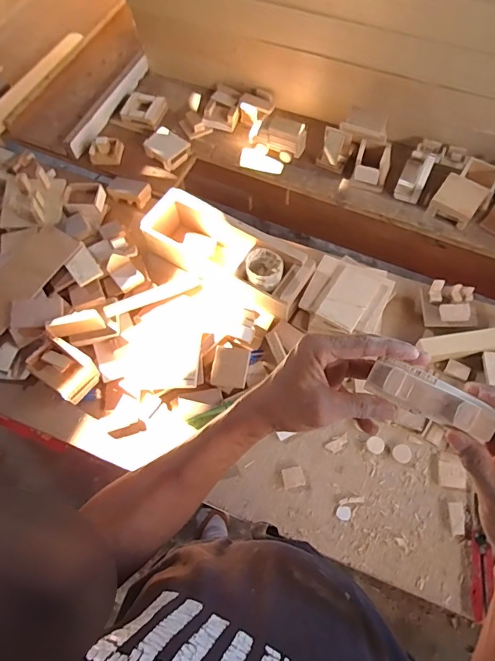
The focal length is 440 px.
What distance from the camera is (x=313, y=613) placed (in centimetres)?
34.3

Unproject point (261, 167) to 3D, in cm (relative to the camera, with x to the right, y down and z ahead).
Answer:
(3.3, -34.6, 97.1)

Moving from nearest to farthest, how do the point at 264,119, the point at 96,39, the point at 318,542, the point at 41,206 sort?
the point at 318,542, the point at 41,206, the point at 264,119, the point at 96,39

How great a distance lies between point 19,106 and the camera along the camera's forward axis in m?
1.029

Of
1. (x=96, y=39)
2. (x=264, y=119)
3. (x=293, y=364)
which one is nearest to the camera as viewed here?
(x=293, y=364)

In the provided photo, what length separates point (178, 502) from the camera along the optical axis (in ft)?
1.299

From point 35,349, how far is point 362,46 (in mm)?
834

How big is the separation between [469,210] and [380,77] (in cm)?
31.1

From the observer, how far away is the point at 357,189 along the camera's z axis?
0.934 m

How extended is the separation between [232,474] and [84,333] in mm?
361

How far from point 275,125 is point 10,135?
1.903ft

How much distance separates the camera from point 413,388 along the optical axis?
1.133 ft

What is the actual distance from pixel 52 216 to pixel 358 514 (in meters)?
0.807

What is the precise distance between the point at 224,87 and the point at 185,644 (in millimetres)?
1086

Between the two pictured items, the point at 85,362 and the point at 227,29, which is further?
the point at 227,29

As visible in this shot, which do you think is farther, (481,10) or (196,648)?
(481,10)

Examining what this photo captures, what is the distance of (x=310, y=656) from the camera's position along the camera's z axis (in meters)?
0.290

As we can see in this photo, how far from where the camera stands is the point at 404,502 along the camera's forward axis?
664mm

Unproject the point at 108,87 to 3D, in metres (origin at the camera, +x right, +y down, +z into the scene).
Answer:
(-0.318, -0.556, 1.077)

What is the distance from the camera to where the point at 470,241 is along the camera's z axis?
0.844 m

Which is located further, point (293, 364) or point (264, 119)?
point (264, 119)

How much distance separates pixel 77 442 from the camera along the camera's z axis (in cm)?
73.2

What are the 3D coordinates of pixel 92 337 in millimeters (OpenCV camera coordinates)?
(-277, 16, 800)
